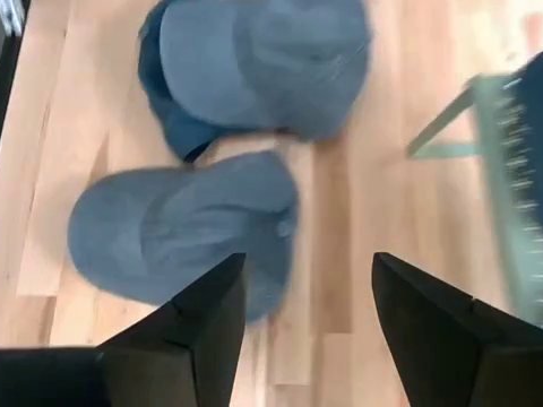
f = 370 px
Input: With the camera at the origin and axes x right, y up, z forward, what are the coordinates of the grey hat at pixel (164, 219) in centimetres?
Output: (-10.9, -1.5, 34.6)
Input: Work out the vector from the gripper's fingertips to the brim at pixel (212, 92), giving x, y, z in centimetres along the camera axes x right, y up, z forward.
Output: (-8.3, 13.8, 27.8)
